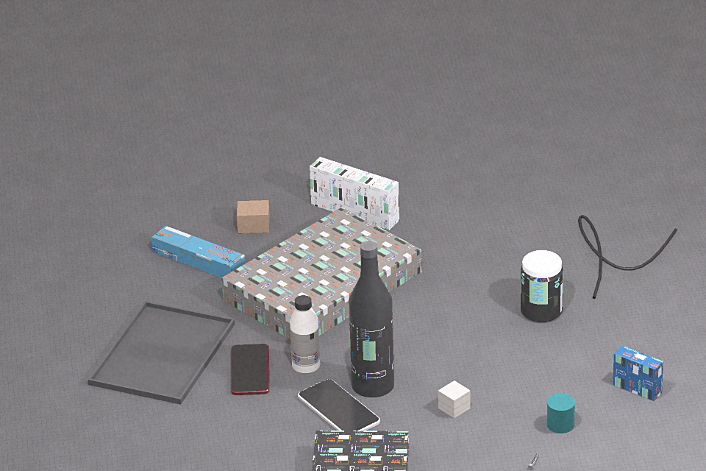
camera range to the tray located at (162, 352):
5.1 meters
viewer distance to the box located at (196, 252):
5.3 meters
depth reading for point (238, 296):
5.2 meters
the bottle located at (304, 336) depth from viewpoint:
5.0 meters
